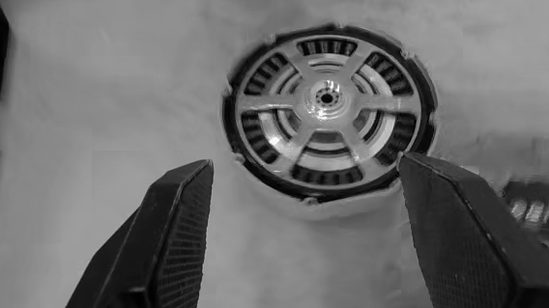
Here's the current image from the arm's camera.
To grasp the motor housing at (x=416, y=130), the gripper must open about 4 in.
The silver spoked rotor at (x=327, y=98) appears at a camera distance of 7 in.
